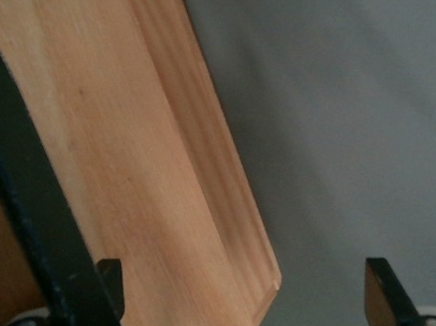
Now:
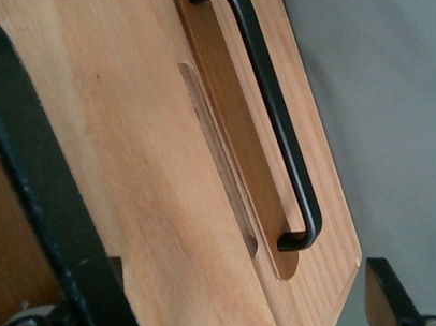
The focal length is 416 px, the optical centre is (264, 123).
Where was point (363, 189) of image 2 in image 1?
[278, 216]
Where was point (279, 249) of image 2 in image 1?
hidden
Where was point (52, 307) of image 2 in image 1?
on the gripper
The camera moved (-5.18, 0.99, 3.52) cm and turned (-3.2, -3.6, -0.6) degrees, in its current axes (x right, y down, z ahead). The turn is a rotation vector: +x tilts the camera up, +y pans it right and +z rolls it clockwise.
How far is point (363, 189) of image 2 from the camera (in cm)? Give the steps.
Match in image 1: (278, 216)
Lens distortion: small
Without the rotation = (278, 216) rotated by (3.2, 3.6, 0.6) degrees = (303, 192)
Parallax in x = 303 - 363 = -60 px
Pixels from centre = 303 - 264 = 39 px
Depth = (focal length · move right - pixels from centre · move ahead) / parallax = (416 · (-5.18) - 39 · 3.52) / (-60) = (-2154.88 - 137.28) / (-60) = -2292.16 / (-60) = 38.2 cm
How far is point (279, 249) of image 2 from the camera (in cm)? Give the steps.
Match in image 1: hidden, so can't triangulate
Estimated depth ≈ 26.2 cm
